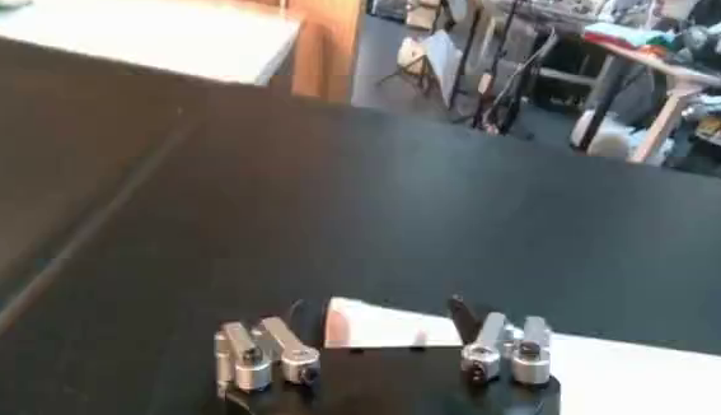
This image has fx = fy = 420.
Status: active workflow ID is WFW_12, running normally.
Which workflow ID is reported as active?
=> WFW_12
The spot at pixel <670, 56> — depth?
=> About 1563 mm
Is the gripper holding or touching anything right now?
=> There's a pale object between or just beyond the fingertips, but it isn't clear whether the gripper is touching it.
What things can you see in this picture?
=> I can see a black and silver gripper, a large dark surface, something white lying on it, a bright white surface at the upper left, a wooden panel, and a cluttered area with a table in the background.
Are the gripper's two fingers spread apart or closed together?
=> Spread apart
